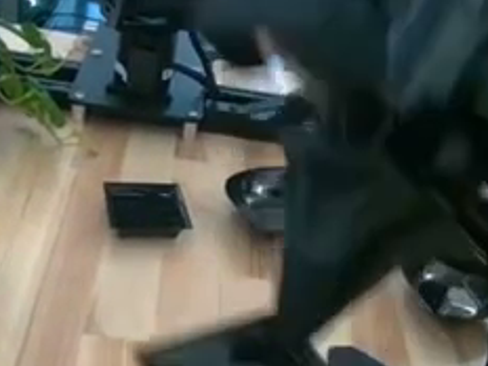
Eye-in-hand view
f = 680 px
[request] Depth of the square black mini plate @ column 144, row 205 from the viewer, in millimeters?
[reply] Depth: 532 mm.
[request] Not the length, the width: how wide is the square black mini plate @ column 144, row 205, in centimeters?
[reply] 6.1 cm or so.
